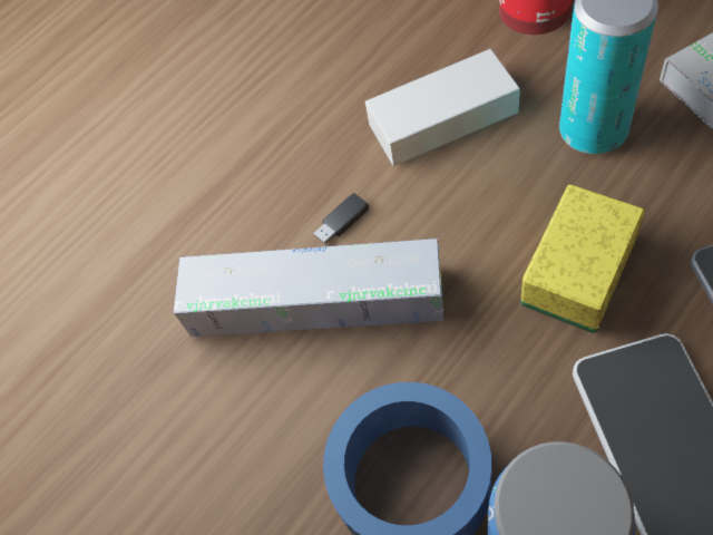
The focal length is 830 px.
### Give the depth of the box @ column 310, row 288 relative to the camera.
~0.577 m

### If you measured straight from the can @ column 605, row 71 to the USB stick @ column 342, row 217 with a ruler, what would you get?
~0.217 m

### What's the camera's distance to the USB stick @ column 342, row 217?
~0.641 m

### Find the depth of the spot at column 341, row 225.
~0.638 m

